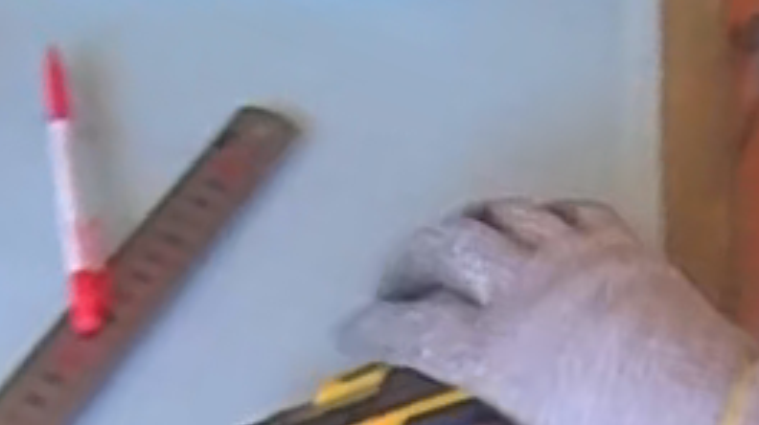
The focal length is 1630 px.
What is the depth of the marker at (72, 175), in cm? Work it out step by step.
Opposite edges: (56, 47), (90, 335)
Real size across the view: about 10.7 cm
Apparent size = sqrt((90 - 56)^2 + (335 - 47)^2) = 290 px
Distance from the camera = focal length * real size / apparent size = 1630 * 10.7 / 290 = 60.1 cm
